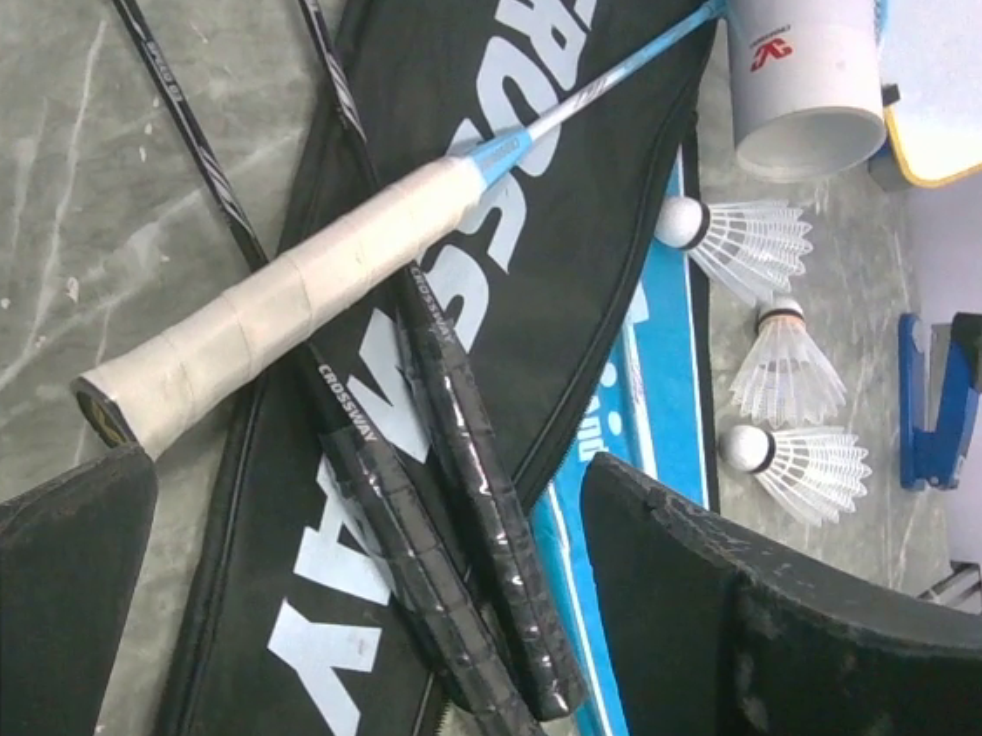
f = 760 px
<question>Going by the photo, to move the blue cover at [644, 421] to where the white cardboard tube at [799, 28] is, would you go right or left?
[1] left [2] right</question>
<answer>2</answer>
<question>Compared with the blue cover at [644, 421], is the shuttlecock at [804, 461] on the right or the left in the picture?
[1] left [2] right</question>
<answer>2</answer>
<question>Which direction, right or left, would a robot push the shuttlecock to get it to the black cover at [536, 272]?
[1] right [2] left</question>
<answer>2</answer>
<question>Is the white cardboard tube down or up from the blue cover at [644, 421], going by the image?
[1] up [2] down</question>
<answer>1</answer>
<question>Relative to the photo, should the white cardboard tube be pushed down or up so it arrives at the black cover at [536, 272]?
[1] up [2] down</question>
<answer>2</answer>
